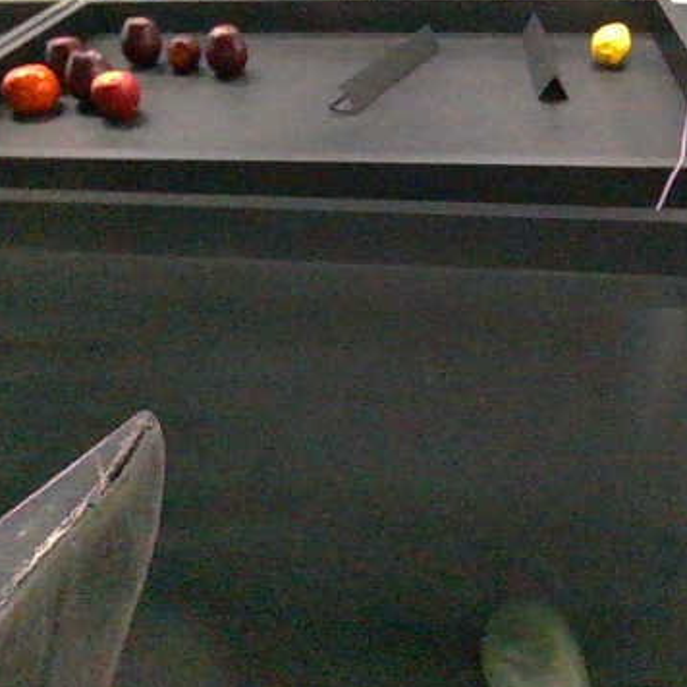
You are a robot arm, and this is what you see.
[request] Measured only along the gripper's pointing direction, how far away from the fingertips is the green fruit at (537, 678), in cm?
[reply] 18cm from the fingertips.
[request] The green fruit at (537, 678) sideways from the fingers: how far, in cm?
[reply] Estimate: 6cm right.
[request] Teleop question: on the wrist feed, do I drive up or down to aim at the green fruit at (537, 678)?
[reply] Down, toward the green fruit at (537, 678).
